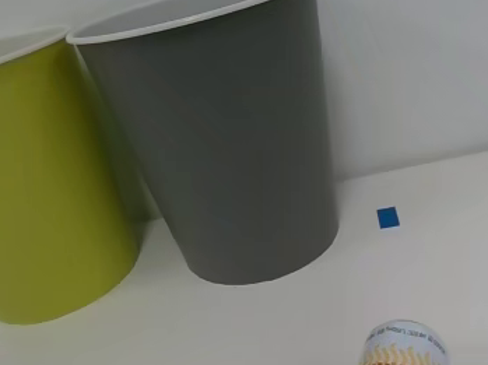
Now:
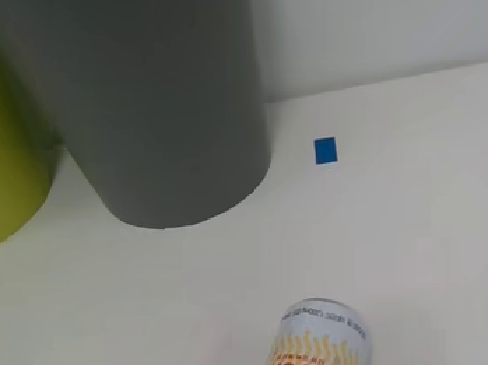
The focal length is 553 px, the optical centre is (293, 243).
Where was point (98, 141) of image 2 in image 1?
[195, 202]
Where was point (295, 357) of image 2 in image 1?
[384, 364]
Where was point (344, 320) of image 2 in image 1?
[425, 337]
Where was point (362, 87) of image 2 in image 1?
[416, 167]
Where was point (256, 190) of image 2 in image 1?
[327, 251]
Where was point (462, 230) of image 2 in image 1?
out of view
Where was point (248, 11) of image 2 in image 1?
[322, 95]
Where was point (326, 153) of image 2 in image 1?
[388, 219]
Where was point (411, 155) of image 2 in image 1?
[468, 218]
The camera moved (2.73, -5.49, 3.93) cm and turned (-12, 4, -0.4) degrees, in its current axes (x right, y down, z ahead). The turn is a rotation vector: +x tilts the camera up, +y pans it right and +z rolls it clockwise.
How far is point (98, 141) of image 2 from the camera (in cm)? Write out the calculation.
Match in image 1: (195, 202)
Lens distortion: small
Without the rotation = (195, 202) rotated by (12, -4, 0.4) degrees = (151, 79)
Parallax in y = 79 − 141 = -62 px
Pixels from centre = 79 − 243 = -164 px
Depth = (focal length × move down − pixels from centre × move ahead) ÷ parallax = (553 × (-5.49) − (-164) × 3.93) ÷ (-62) = (-3035.97 − (-644.52)) ÷ (-62) = -2391.45 ÷ (-62) = 38.6 cm
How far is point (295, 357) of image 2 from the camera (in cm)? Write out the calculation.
Match in image 1: (384, 364)
Lens distortion: small
Without the rotation = (384, 364) rotated by (12, -4, 0.4) degrees = (343, 246)
Parallax in y = 246 − 357 = -111 px
Pixels from centre = 246 − 243 = 3 px
Depth = (focal length × move down − pixels from centre × move ahead) ÷ parallax = (553 × (-5.49) − 3 × 3.93) ÷ (-111) = (-3035.97 − 11.79) ÷ (-111) = -3047.76 ÷ (-111) = 27.5 cm
